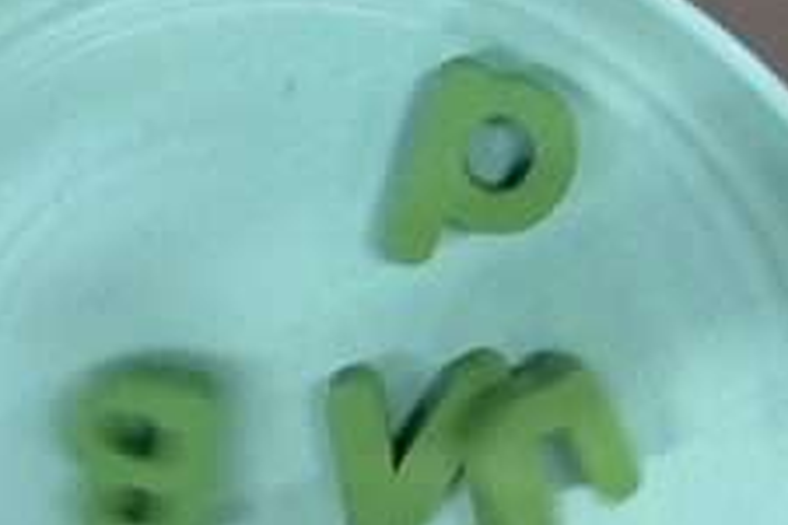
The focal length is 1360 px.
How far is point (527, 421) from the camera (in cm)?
21.2
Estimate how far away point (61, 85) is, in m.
0.210
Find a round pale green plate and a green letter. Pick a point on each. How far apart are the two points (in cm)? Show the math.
Round pale green plate: at (103, 138), depth ~ 21.5 cm
Green letter: at (439, 197), depth ~ 20.7 cm
Gap in the image plane ~ 5.3 cm
Depth gap = 21.5 - 20.7 = 0.8 cm
Total distance = sqrt(gap in the image plane**2 + depth gap**2) = sqrt(5.3**2 + 0.8**2) = 5.4 cm
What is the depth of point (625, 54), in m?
0.196
